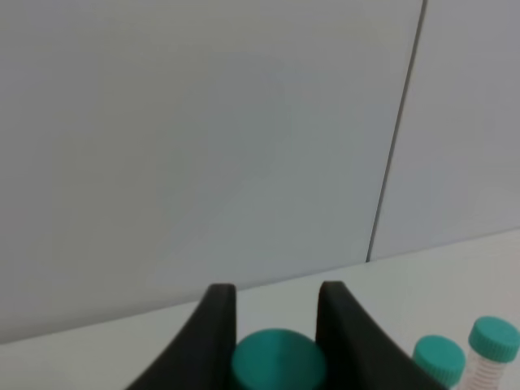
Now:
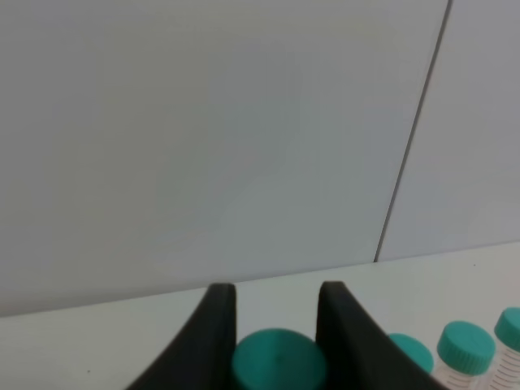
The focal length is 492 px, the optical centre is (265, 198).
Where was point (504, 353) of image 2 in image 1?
[478, 361]
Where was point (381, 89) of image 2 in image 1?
[361, 96]
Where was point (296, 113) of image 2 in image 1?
[279, 126]
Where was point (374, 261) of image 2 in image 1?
[367, 260]
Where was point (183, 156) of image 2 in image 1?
[170, 176]
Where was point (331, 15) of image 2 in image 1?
[306, 30]
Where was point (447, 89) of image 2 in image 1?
[428, 90]
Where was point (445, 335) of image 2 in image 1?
[417, 350]
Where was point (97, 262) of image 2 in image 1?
[94, 282]
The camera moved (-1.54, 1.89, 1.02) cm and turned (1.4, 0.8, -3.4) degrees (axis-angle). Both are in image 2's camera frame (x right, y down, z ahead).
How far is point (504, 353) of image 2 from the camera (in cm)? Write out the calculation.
Same point in image 1: (478, 361)
Lens distortion: small
Corrected for the turn = (478, 361) rotated by (-1.4, -0.8, 3.4) degrees = (461, 386)
Parallax in x = 461 - 504 = -43 px
Pixels from centre = 461 - 265 = 196 px
Depth = (focal length × move right - pixels from centre × move ahead) / parallax = (492 × (-1.54) - 196 × 1.02) / (-43) = (-757.68 - 199.92) / (-43) = -957.6 / (-43) = 22.3 cm
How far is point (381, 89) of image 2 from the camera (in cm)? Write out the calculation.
Same point in image 1: (361, 96)
Lens distortion: small
Corrected for the turn = (361, 96) rotated by (-1.4, -0.8, 3.4) degrees = (359, 114)
Parallax in y = 114 - 89 = 25 px
Pixels from centre = 114 - 198 = -84 px
Depth = (focal length × move down - pixels from centre × move ahead) / parallax = (492 × 1.89 - (-84) × 1.02) / 25 = (929.88 - (-85.68)) / 25 = 1015.56 / 25 = 40.6 cm
